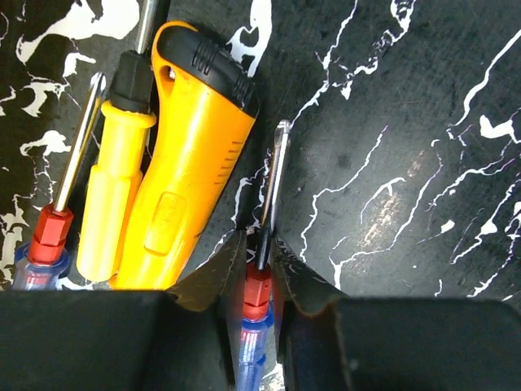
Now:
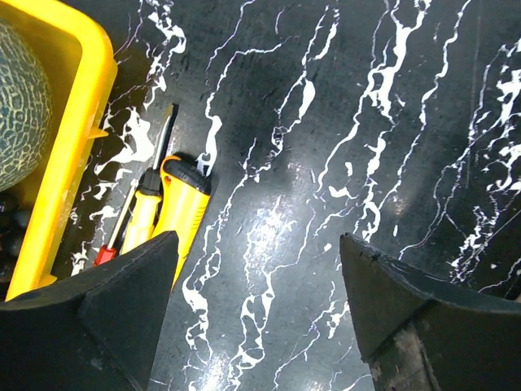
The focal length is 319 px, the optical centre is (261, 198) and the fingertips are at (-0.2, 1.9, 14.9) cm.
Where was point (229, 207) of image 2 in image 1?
[285, 146]
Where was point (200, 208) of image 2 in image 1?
[234, 143]
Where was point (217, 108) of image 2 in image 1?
out of view
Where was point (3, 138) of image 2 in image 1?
out of view
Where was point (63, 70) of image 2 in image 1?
out of view
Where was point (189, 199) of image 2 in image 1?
[212, 122]
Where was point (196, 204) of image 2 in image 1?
[227, 135]
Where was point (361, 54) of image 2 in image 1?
out of view
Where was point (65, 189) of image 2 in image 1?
out of view
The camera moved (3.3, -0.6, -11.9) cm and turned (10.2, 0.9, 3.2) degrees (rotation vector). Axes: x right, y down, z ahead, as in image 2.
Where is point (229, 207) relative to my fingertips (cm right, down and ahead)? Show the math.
Match in image 1: (285, 146)
Lens distortion: small
Without the rotation = (285, 146) rotated by (-10.2, -0.9, -3.2) degrees = (278, 202)
Parallax in x = 278 − 229 = 49 px
Pixels from centre = 278 − 261 = 17 px
Depth = (focal length × move right − pixels from centre × move ahead) / parallax = (319 × 3.3 − 17 × (-11.9)) / 49 = (1052.7 − (-202.3)) / 49 = 1255 / 49 = 25.6 cm
Right of the camera = (x − centre x) × depth / focal length = (229 − 261) × 25.6 / 319 = -2.6 cm
Down from the camera = (y − centre y) × depth / focal length = (207 − 198) × 25.6 / 319 = 0.7 cm
Offset = (right, down, depth) − fingertips = (-2.6, 0.7, 25.6) − (-0.2, 1.9, 14.9) = (-2.4, -1.2, 10.7) cm
Between the fingers? no
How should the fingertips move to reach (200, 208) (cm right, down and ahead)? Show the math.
Match in image 1: (234, 143)
Lens distortion: small
Without the rotation = (234, 143) rotated by (-10.2, -0.9, -3.2) degrees = (228, 202)
Parallax in x = 228 − 200 = 28 px
Pixels from centre = 228 − 261 = -33 px
Depth = (focal length × move right − pixels from centre × move ahead) / parallax = (319 × 3.3 − (-33) × (-11.9)) / 28 = (1052.7 − 392.7) / 28 = 660 / 28 = 23.6 cm
Right of the camera = (x − centre x) × depth / focal length = (200 − 261) × 23.6 / 319 = -4.5 cm
Down from the camera = (y − centre y) × depth / focal length = (208 − 198) × 23.6 / 319 = 0.7 cm
Offset = (right, down, depth) − fingertips = (-4.5, 0.7, 23.6) − (-0.2, 1.9, 14.9) = (-4.3, -1.2, 8.7) cm
Between the fingers? no
